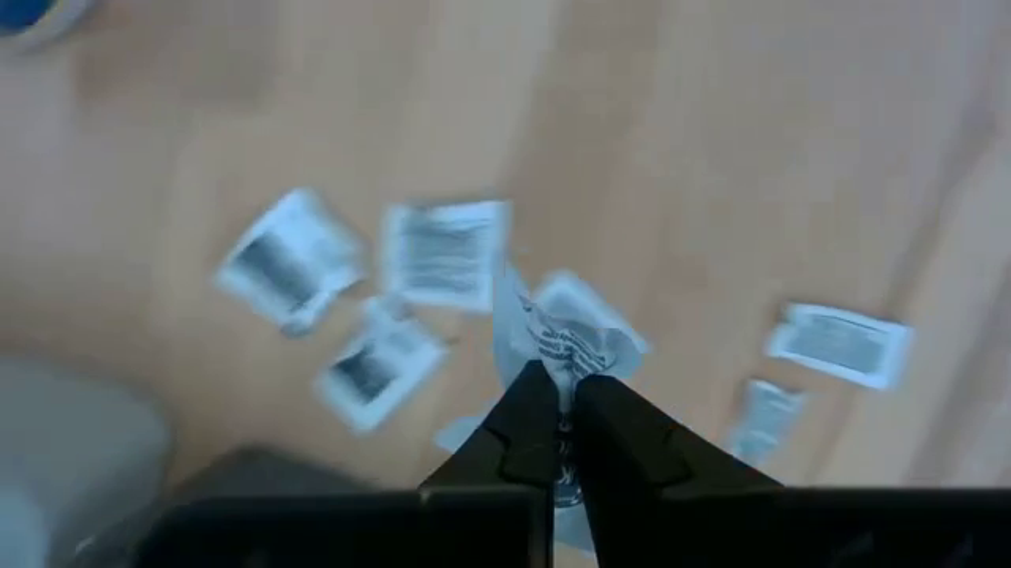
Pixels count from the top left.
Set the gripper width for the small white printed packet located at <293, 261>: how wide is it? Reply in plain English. roughly 58 millimeters
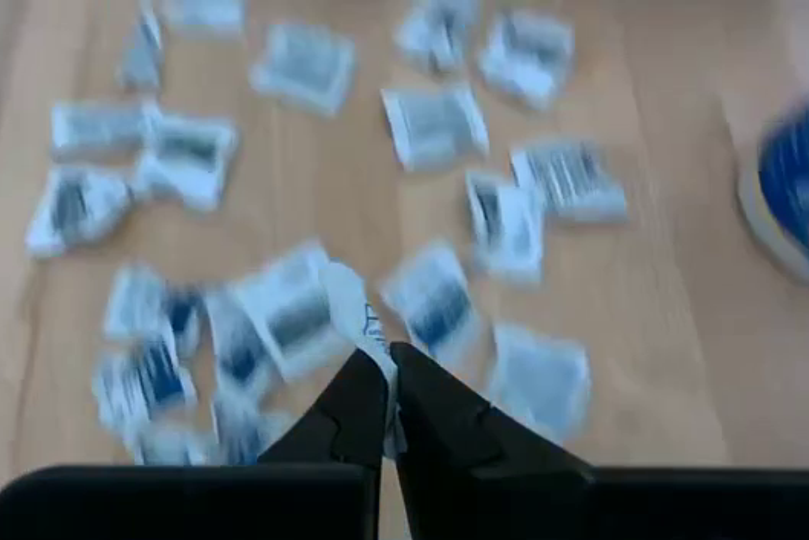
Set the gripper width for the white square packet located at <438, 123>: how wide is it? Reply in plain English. roughly 52 millimeters
